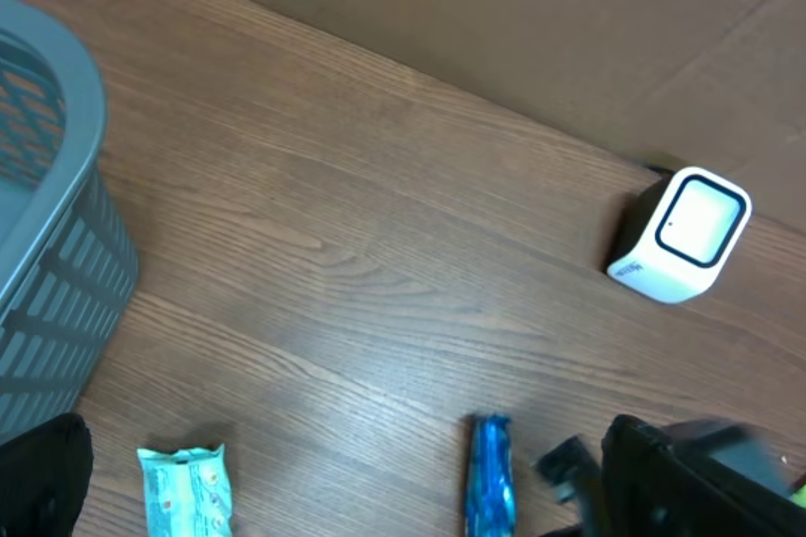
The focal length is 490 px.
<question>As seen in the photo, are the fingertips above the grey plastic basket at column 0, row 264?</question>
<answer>No.</answer>
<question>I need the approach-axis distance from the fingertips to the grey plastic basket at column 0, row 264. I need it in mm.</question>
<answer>122mm.</answer>
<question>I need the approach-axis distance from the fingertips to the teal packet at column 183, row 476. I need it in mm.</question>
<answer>221mm.</answer>
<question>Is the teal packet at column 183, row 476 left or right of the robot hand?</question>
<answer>Left.</answer>
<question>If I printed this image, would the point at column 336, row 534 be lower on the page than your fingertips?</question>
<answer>Yes.</answer>
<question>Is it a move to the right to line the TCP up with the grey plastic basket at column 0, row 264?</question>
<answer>No.</answer>
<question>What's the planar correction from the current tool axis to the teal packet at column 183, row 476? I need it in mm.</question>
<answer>135mm left; 265mm down.</answer>
